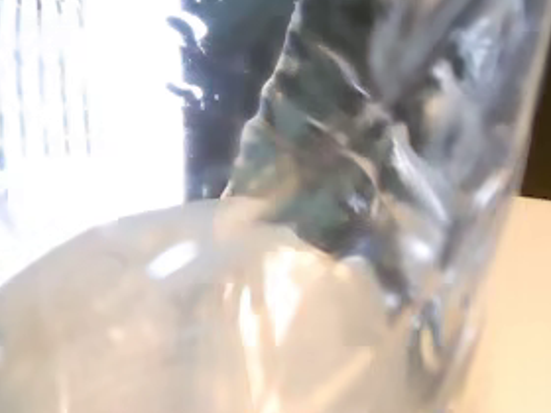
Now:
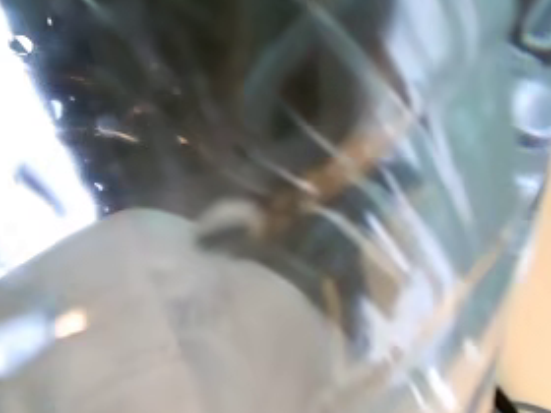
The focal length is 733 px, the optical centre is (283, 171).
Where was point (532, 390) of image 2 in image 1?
out of view
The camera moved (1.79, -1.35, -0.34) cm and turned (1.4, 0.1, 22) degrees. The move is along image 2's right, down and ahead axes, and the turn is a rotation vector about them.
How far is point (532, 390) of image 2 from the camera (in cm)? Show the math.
In image 1: out of view, so can't triangulate
Estimated depth: about 26.7 cm
